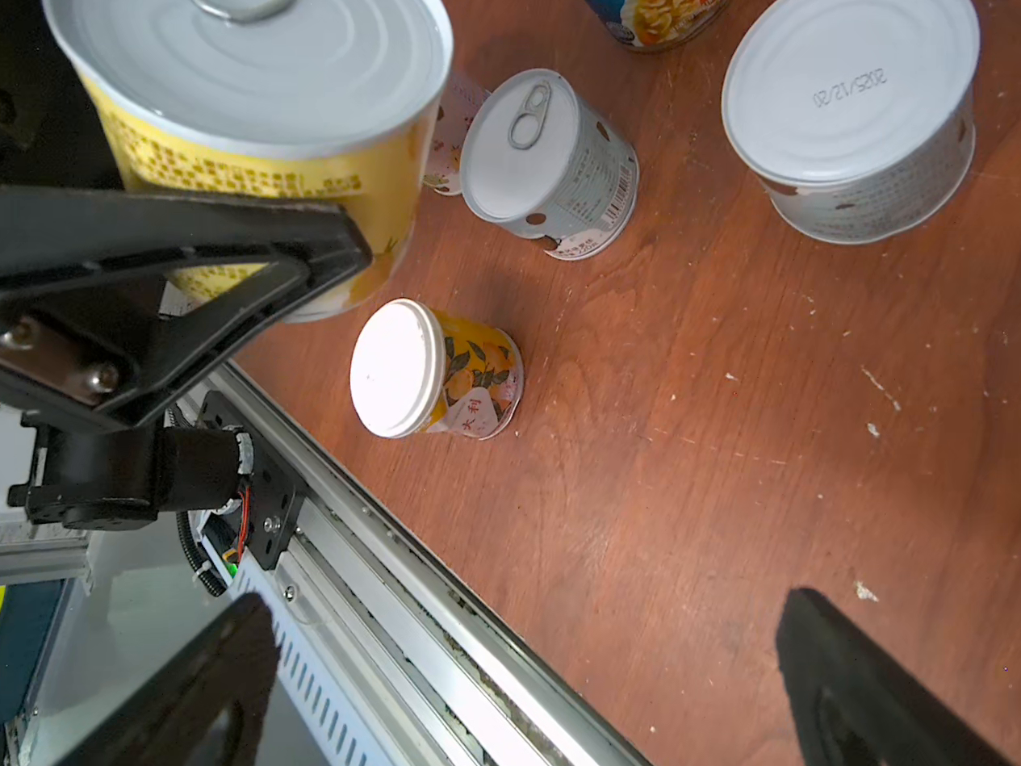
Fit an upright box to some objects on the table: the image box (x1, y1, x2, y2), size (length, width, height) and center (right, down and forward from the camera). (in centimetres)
- orange cup with lid: [350, 299, 525, 439]; [6.2, 5.9, 7.5]; [-3.4, -0.6, 30.4] cm

